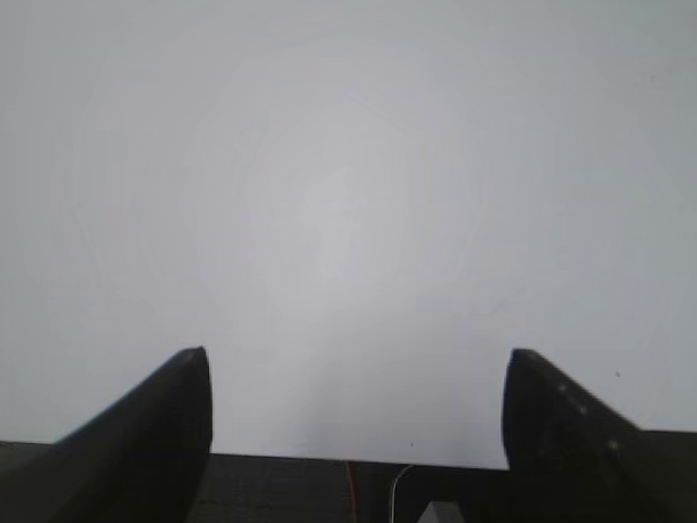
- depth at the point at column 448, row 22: 0.332 metres
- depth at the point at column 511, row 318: 0.288 metres
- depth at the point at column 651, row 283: 0.289 metres
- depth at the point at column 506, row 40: 0.327 metres
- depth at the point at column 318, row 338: 0.290 metres
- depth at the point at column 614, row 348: 0.282 metres
